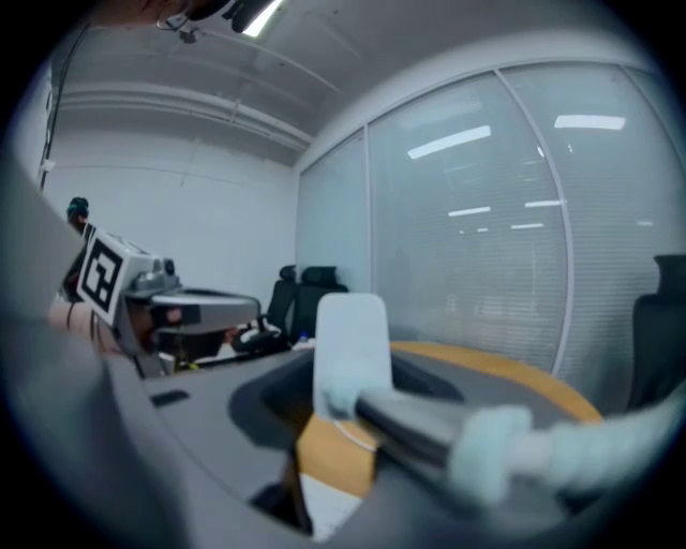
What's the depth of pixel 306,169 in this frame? Somewhere near 171.1 cm.
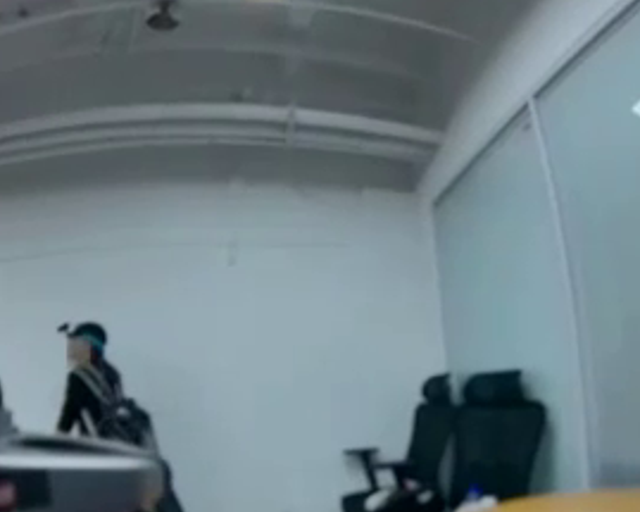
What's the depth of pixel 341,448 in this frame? Somewhere near 201.8 cm.
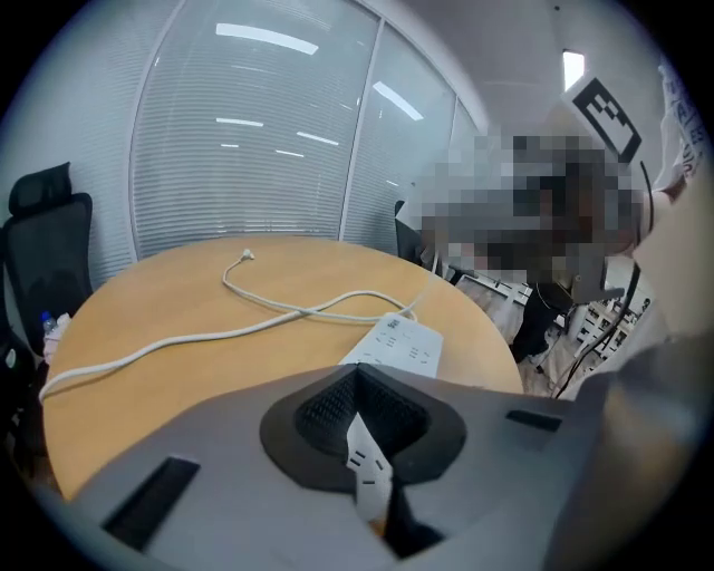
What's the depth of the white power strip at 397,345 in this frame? Somewhere near 18.7 cm.
